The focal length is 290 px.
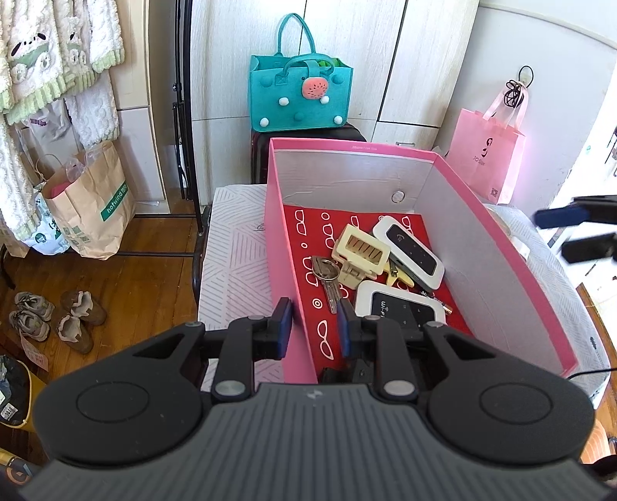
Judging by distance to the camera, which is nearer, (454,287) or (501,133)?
(454,287)

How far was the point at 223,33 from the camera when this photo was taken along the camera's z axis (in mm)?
685

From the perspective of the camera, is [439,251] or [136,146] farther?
[136,146]

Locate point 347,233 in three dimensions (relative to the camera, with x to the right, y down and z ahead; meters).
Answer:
(0.036, -0.004, 0.279)

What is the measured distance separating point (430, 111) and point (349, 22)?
0.544 meters

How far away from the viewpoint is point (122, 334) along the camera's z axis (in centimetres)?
81.2

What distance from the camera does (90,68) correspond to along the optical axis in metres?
0.544

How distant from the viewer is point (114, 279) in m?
0.956

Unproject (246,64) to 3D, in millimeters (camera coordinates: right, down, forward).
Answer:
(-205, -553, 785)

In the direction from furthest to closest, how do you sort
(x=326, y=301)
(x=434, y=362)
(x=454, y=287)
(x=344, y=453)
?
(x=454, y=287) → (x=326, y=301) → (x=434, y=362) → (x=344, y=453)

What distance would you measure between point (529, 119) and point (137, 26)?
53.07 inches

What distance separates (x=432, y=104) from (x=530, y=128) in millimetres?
471

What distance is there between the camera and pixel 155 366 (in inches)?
2.45

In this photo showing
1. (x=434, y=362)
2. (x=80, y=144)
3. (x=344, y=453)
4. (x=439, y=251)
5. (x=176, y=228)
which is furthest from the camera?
(x=176, y=228)

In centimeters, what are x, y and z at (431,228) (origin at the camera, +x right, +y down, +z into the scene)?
(15.3, -1.2, 34.5)

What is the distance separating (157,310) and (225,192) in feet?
2.481

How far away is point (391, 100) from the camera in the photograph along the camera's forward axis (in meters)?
1.020

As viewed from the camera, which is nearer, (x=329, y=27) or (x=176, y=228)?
(x=329, y=27)

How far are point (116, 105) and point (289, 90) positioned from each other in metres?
0.676

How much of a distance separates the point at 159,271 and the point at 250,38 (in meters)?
0.906

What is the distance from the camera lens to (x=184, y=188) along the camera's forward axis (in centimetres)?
125.7

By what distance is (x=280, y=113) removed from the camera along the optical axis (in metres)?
0.767

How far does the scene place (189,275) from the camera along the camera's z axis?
103.5 centimetres
